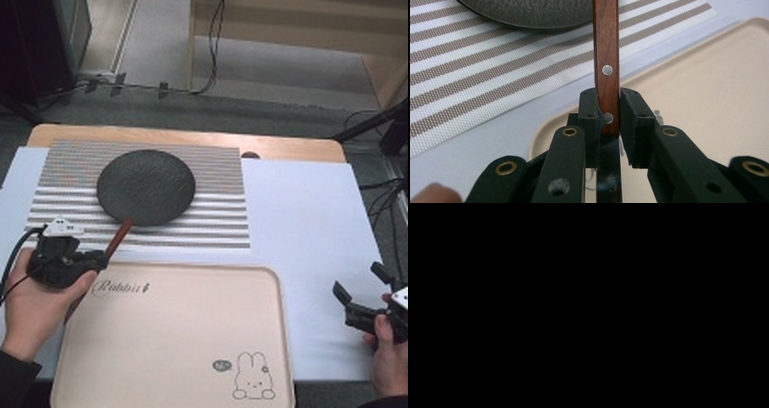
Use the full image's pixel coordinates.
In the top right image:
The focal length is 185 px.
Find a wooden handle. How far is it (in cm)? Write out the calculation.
Location: (605, 51)
Opposite edges: (594, 67), (618, 67)
Size in pixels = 618 − 594 = 24 px
True size ≈ 1.3 cm
Distance = focal length × true size ÷ size in pixels = 185 × 1.3 ÷ 24 = 10.0 cm
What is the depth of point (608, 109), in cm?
10.0
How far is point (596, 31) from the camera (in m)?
0.100
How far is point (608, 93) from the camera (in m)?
0.101
